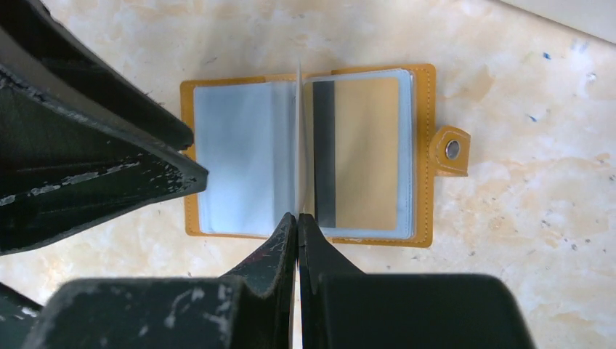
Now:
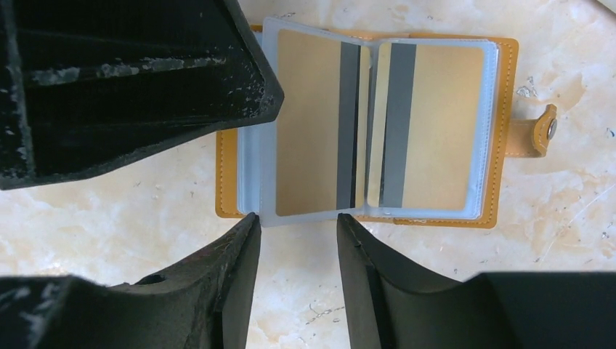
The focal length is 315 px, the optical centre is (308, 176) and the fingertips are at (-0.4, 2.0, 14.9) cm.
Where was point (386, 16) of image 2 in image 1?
[290, 46]
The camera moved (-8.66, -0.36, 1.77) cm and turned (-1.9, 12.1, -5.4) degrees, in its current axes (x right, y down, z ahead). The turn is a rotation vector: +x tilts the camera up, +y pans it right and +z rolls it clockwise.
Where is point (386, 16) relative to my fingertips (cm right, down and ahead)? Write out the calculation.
In image 1: (290, 46)
Lens distortion: small
With the camera's turn undone = (290, 46) rotated by (1.9, -12.1, 5.4) degrees = (234, 25)
Disparity in x = 234 − 386 = -152 px
Pixels from centre = 234 − 308 = -74 px
Depth = (focal length × move right − pixels from centre × move ahead) / disparity = (315 × (-8.66) − (-74) × 1.77) / (-152) = (-2727.9 − (-130.98)) / (-152) = -2596.92 / (-152) = 17.1 cm
Right of the camera = (x − centre x) × depth / focal length = (386 − 308) × 17.1 / 315 = 4.2 cm
Down from the camera = (y − centre y) × depth / focal length = (16 − 176) × 17.1 / 315 = -8.7 cm
From the fingertips = (right, down, depth) − fingertips = (4.2, -8.7, 17.1) − (-0.4, 2.0, 14.9) = (4.6, -10.7, 2.2) cm
Is that point where the fingertips would close? no
